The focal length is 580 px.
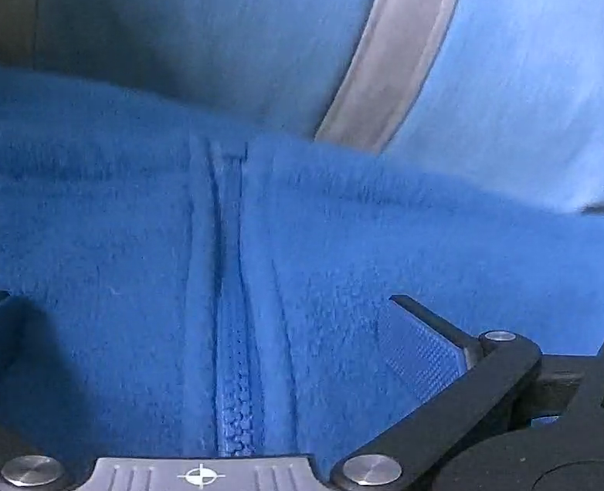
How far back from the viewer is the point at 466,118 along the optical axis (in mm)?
291

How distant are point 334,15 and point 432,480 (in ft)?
0.766

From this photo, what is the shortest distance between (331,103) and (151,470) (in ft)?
0.811

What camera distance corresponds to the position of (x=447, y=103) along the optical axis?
286 millimetres

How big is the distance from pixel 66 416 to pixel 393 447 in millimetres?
80

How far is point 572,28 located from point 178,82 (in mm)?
217

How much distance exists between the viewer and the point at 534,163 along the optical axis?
308 millimetres

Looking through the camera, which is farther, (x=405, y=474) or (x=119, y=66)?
(x=119, y=66)

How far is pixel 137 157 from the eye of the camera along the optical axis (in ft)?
0.602

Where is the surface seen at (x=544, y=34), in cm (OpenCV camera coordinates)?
(13.4, -10.7, 27.1)

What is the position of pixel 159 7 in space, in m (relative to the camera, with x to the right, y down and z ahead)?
(-0.065, -0.111, 0.244)

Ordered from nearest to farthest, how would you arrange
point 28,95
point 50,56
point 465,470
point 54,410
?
point 465,470 < point 54,410 < point 28,95 < point 50,56

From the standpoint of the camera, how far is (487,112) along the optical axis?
28.9 centimetres

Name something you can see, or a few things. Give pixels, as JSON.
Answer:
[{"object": "zipper", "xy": [233, 350]}]

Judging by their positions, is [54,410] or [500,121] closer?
[54,410]

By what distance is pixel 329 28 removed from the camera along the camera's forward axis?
0.261 meters

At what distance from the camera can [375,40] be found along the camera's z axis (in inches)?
10.51

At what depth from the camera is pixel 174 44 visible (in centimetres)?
25.8
